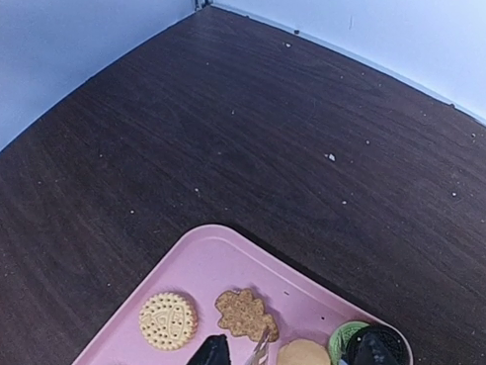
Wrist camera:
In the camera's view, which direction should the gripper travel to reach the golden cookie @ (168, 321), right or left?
left
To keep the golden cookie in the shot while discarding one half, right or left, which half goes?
right
